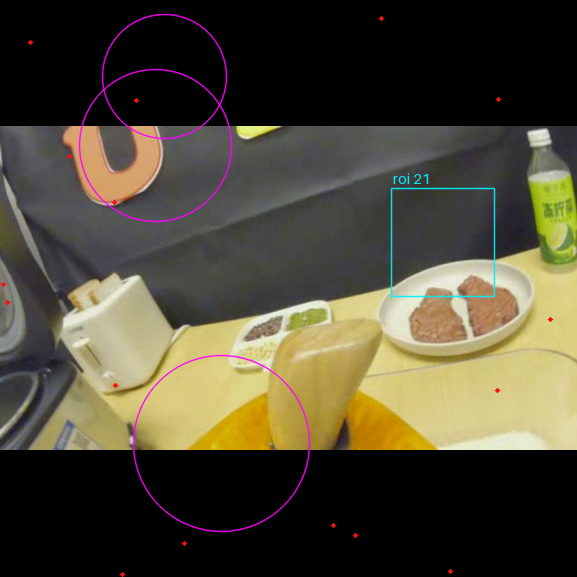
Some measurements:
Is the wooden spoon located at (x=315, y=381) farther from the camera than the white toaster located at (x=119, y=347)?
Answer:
no
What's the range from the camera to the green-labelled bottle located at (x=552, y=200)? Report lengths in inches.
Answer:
about 13.2 inches
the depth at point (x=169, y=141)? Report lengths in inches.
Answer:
about 26.0 inches
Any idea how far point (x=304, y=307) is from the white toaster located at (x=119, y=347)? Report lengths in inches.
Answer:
about 12.7 inches
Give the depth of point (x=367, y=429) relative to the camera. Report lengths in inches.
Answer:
about 4.1 inches
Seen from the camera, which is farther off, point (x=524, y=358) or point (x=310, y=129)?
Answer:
point (x=310, y=129)
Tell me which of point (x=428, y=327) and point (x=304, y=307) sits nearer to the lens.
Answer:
point (x=428, y=327)
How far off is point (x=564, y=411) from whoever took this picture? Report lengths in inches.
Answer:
about 7.8 inches
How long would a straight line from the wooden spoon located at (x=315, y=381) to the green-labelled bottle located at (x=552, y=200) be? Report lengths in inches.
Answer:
about 17.8 inches
